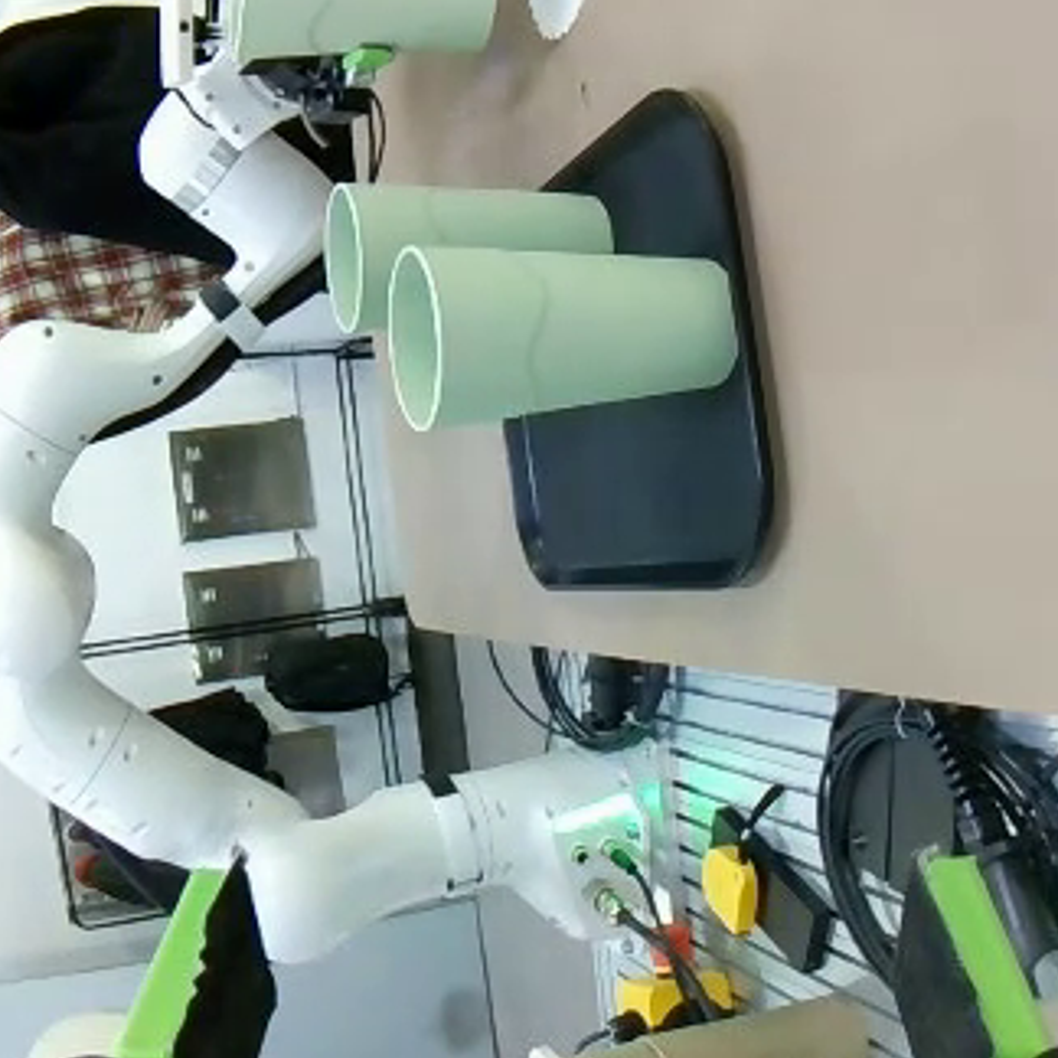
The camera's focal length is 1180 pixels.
- Width of the cup at pixel [497, 337] please. (in meters)
- 0.072 m
- How far does the camera sit from the cup at pixel [497, 337], in meters?
- 0.513 m
- Along its longest axis, how long is the cup at pixel [497, 337], in meters?
- 0.171 m
